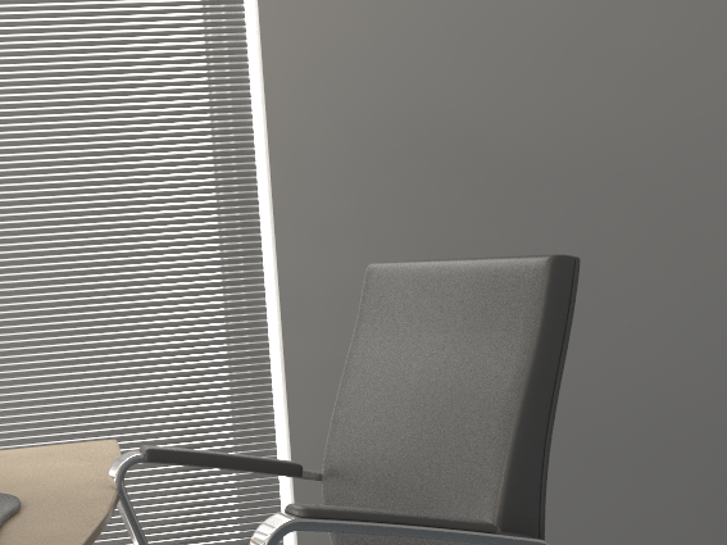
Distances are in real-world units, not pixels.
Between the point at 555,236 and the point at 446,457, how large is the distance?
6.01 ft

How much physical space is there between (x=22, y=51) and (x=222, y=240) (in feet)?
2.44

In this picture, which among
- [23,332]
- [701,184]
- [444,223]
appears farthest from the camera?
[701,184]

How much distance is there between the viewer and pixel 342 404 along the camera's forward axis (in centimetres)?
187

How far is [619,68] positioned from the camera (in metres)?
3.38

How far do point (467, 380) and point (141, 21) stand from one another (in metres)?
1.85

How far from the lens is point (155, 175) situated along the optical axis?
3.07 meters

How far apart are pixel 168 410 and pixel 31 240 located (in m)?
0.60

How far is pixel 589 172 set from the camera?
3.35 m

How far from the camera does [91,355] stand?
9.93 feet

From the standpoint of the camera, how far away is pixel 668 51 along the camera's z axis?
11.2 feet

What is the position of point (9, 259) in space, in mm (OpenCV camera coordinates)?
(-946, -34, 2970)

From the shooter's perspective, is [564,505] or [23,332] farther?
[564,505]

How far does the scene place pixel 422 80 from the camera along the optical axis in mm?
3215

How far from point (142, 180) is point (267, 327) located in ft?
1.76

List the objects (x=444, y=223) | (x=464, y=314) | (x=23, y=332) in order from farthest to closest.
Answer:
(x=444, y=223)
(x=23, y=332)
(x=464, y=314)

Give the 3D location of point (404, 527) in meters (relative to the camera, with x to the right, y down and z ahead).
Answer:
(0.05, 0.30, 1.34)

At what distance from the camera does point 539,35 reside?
3.31 metres

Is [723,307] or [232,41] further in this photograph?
[723,307]

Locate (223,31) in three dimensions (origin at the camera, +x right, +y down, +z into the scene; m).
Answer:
(-0.39, -0.67, 3.12)

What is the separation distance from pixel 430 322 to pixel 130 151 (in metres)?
1.58

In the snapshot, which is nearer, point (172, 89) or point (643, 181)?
point (172, 89)

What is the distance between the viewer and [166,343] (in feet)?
10.1
